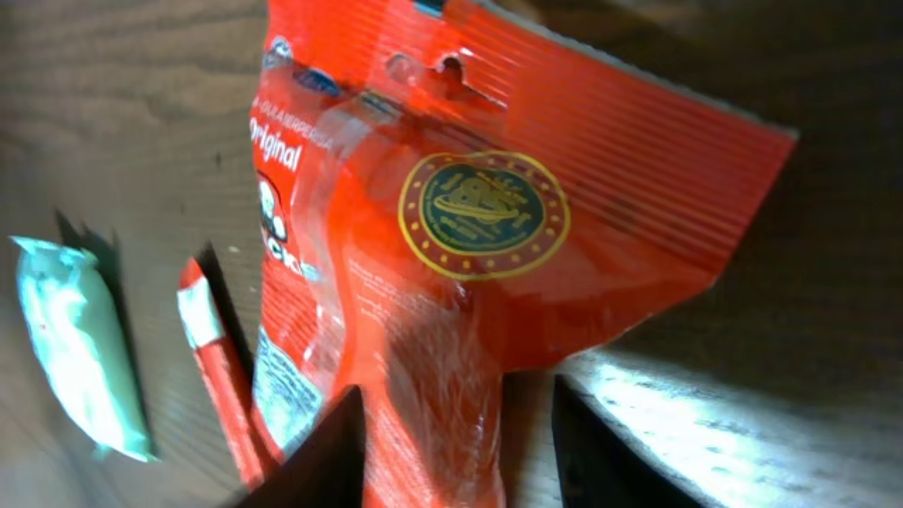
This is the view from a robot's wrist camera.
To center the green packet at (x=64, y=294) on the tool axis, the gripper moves 0.196 meters left and 0.044 meters down.
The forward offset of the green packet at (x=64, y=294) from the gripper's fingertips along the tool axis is 0.128 meters.
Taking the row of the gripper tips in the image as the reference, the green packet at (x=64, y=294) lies above it.
